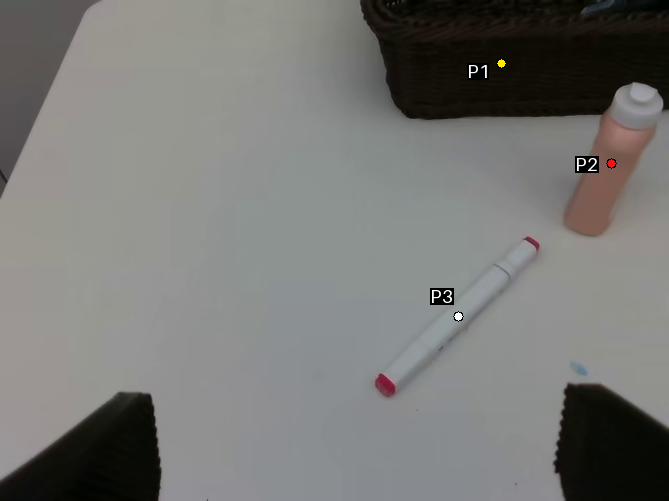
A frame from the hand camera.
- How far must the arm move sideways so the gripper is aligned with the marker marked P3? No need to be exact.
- 7 centimeters right.
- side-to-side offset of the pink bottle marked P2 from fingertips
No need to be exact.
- 16 centimeters right.
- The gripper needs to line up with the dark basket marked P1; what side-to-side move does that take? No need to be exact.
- 11 centimeters right.
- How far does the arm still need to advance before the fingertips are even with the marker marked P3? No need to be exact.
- 24 centimeters.
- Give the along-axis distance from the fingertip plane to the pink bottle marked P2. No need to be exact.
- 26 centimeters.
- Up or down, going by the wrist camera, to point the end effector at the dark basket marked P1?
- Up.
